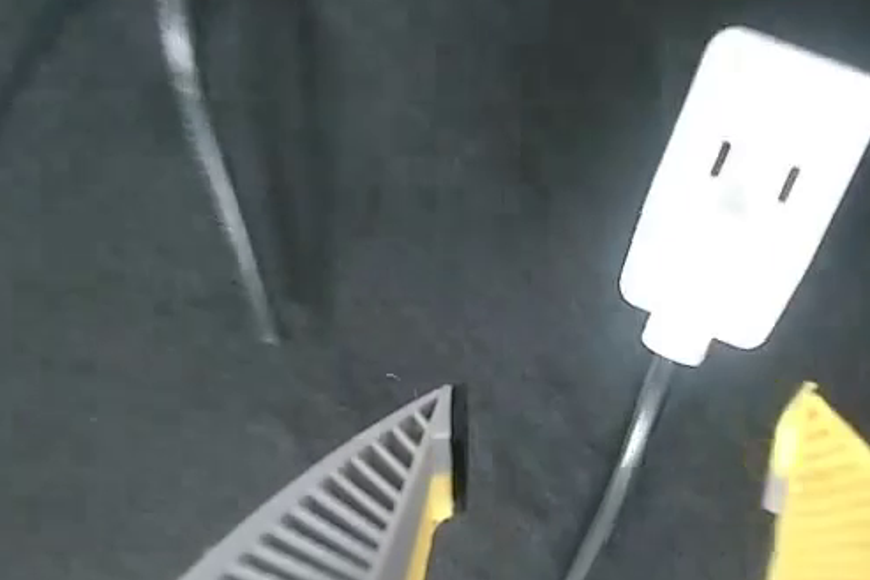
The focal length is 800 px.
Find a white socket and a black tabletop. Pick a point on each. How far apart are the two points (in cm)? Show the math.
White socket: at (750, 193), depth ≈ 13.4 cm
Black tabletop: at (309, 87), depth ≈ 16.2 cm
Offset across the image ≈ 8.4 cm
Depth offset = 16.2 - 13.4 = 2.8 cm
Total distance = √(offset across the image² + depth offset²) = √(8.4² + 2.8²) = 8.9 cm
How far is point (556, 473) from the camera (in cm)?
17.7
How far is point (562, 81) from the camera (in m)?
0.15
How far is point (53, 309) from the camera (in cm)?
18.6
